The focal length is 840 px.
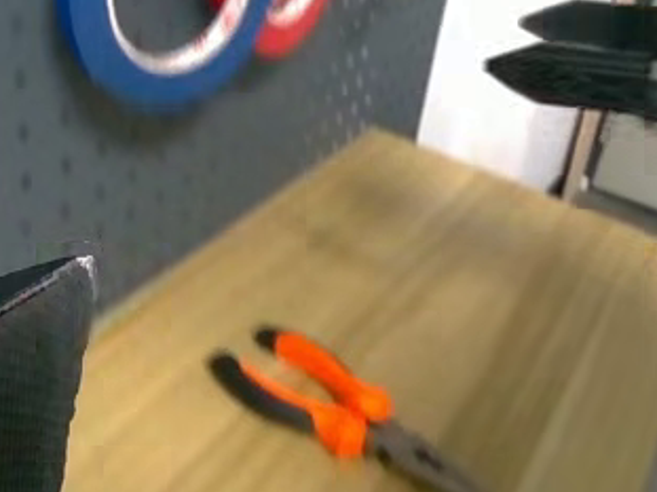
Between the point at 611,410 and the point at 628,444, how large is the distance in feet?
0.079

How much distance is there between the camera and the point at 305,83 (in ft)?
1.875

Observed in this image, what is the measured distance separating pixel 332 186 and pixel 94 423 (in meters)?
0.274

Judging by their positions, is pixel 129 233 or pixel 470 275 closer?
pixel 129 233

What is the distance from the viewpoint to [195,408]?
1.365ft

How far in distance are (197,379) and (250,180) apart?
167mm

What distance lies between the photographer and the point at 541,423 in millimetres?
452

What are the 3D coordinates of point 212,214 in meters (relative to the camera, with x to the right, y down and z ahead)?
(-0.074, -0.020, 0.527)

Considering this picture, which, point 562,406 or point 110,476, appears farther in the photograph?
point 562,406

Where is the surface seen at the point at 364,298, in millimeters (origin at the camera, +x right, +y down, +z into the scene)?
(21, 32, 512)

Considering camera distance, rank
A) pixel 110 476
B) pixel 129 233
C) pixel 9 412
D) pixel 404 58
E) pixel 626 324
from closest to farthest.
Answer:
pixel 9 412, pixel 110 476, pixel 129 233, pixel 626 324, pixel 404 58

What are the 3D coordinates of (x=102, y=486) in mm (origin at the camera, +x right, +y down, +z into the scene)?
(-101, 107, 370)

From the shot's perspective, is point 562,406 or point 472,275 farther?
point 472,275

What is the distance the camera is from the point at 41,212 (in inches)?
14.81

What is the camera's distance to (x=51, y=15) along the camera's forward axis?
0.329 m

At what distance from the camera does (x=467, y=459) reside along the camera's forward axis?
422 mm

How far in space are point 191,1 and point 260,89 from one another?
12.6 centimetres

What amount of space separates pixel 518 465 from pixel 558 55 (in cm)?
20.4

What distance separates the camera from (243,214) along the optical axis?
562mm

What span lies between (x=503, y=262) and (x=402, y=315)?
10.6cm

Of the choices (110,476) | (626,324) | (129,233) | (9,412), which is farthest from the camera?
(626,324)

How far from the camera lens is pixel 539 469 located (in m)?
0.424

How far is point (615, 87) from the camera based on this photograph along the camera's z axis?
0.392 metres
